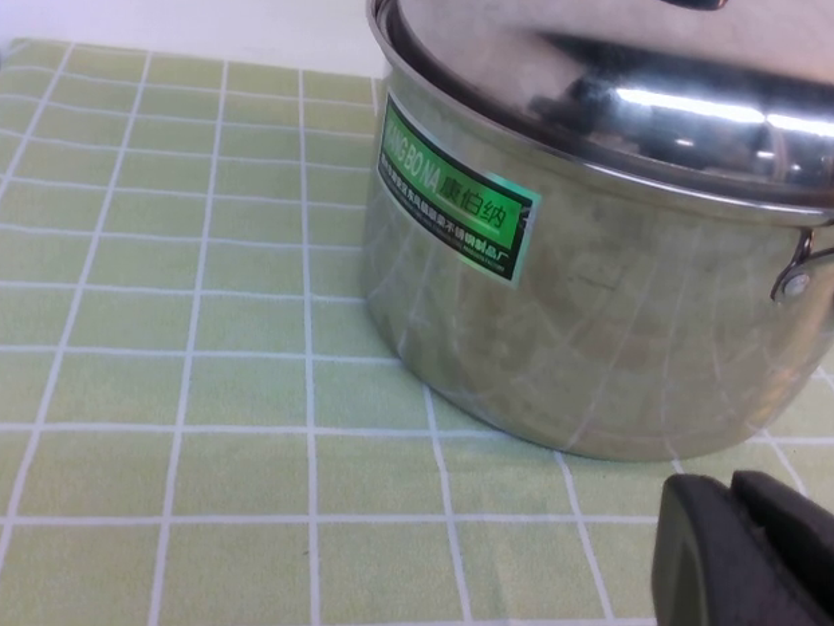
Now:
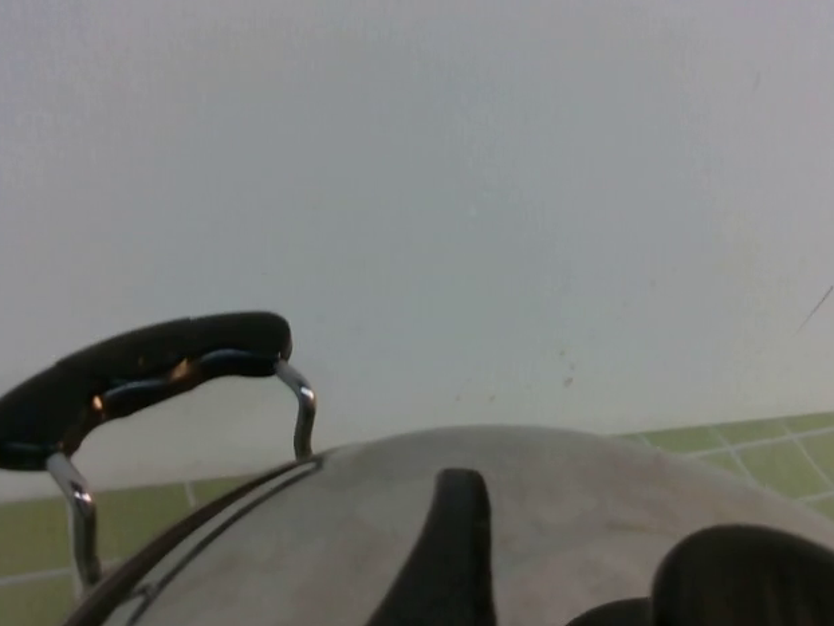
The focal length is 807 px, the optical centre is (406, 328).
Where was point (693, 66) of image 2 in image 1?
out of view
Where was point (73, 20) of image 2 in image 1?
out of view
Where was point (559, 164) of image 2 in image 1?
out of view
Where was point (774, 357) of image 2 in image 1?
out of view
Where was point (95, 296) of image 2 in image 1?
out of view
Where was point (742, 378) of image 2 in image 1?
out of view
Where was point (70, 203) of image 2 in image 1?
out of view
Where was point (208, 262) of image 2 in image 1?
out of view
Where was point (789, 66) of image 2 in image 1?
out of view
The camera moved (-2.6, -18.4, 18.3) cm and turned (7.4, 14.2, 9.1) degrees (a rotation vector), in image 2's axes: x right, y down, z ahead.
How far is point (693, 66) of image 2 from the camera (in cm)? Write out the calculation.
In image 1: out of view, so can't triangulate
Depth: about 33.3 cm
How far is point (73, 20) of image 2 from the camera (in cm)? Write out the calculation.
In image 1: out of view, so can't triangulate
Depth: about 24.9 cm
